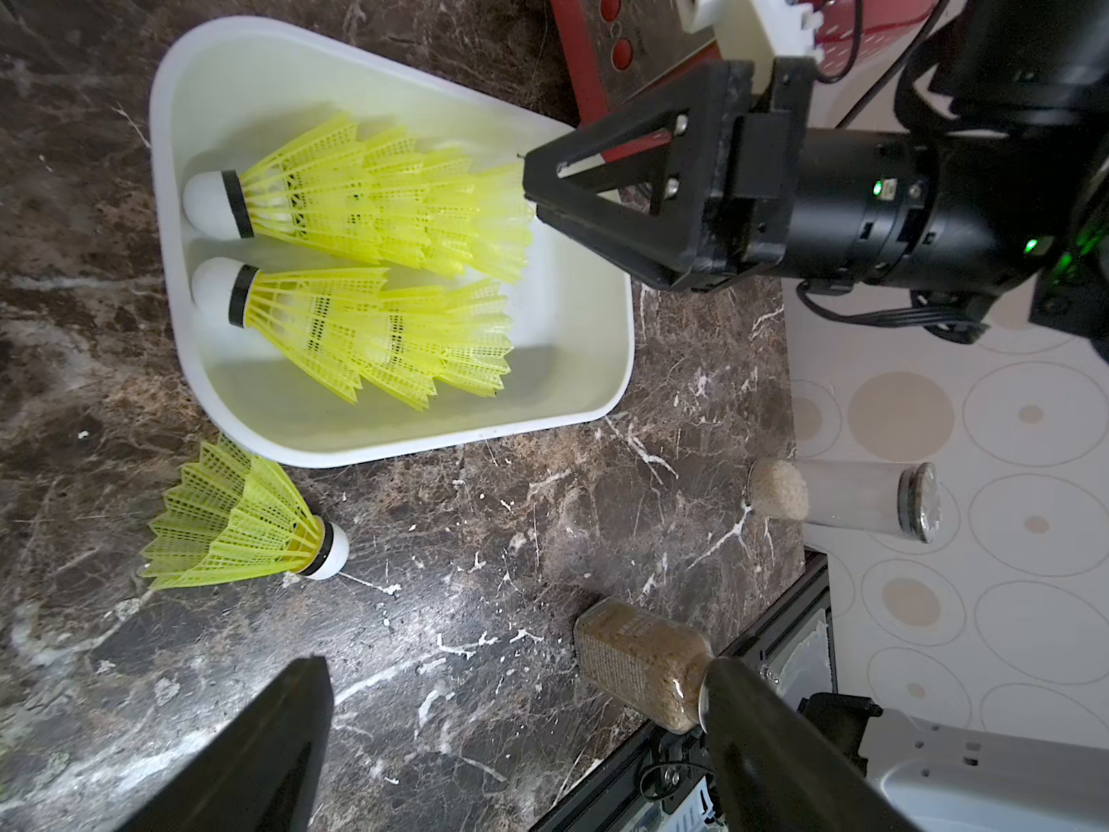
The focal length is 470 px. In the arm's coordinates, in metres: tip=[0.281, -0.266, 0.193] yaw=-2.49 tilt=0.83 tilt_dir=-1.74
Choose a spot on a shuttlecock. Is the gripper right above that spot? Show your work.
Shuttlecock: at (238, 527)
Where the gripper would land: (309, 549)
Gap right in the image ≈ -0.033 m
Gap up in the image ≈ 0.016 m
Image right, in the arm's axes = (cos(yaw), sin(yaw)) = (cos(-2.49), sin(-2.49)) = (-0.795, -0.606)
Image up, in the arm's axes = (-sin(yaw), cos(yaw)) = (0.606, -0.795)
Move = gap right × image right + gap up × image up = -0.033 × (-0.795, -0.606) + 0.016 × (0.606, -0.795) = (0.036, 0.007) m
Goal = tip + move = (0.281, -0.266) + (0.036, 0.007) = (0.317, -0.259) m
Length of the move = √(0.036² + 0.007²) = 0.037 m
Lined up (within 0.02 m)? 0.037 ≥ 0.02, so no
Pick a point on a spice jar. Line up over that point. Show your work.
Spice jar: at (644, 656)
Where the gripper would land: (309, 549)
Gap right in the image ≈ 0.200 m
Gap up in the image ≈ -0.087 m
Image right, in the arm's axes = (cos(yaw), sin(yaw)) = (cos(-2.49), sin(-2.49)) = (-0.795, -0.606)
Image up, in the arm's axes = (-sin(yaw), cos(yaw)) = (0.606, -0.795)
Move = gap right × image right + gap up × image up = 0.200 × (-0.795, -0.606) + (-0.087) × (0.606, -0.795) = (-0.212, -0.052) m
Goal = tip + move = (0.281, -0.266) + (-0.212, -0.052) = (0.069, -0.318) m
Length of the move = √((-0.212)² + (-0.052)²) = 0.218 m
Lined up already (within 0.02 m)? 0.218 ≥ 0.02, so no
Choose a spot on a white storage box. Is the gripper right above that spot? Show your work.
White storage box: at (256, 79)
Where the gripper would land: (309, 549)
Gap right in the image ≈ -0.030 m
Gap up in the image ≈ 0.186 m
Image right, in the arm's axes = (cos(yaw), sin(yaw)) = (cos(-2.49), sin(-2.49)) = (-0.795, -0.606)
Image up, in the arm's axes = (-sin(yaw), cos(yaw)) = (0.606, -0.795)
Move = gap right × image right + gap up × image up = -0.030 × (-0.795, -0.606) + 0.186 × (0.606, -0.795) = (0.137, -0.130) m
Goal = tip + move = (0.281, -0.266) + (0.137, -0.130) = (0.418, -0.396) m
Length of the move = √(0.137² + (-0.130)²) = 0.189 m
Lined up (within 0.02 m)? 0.189 ≥ 0.02, so no
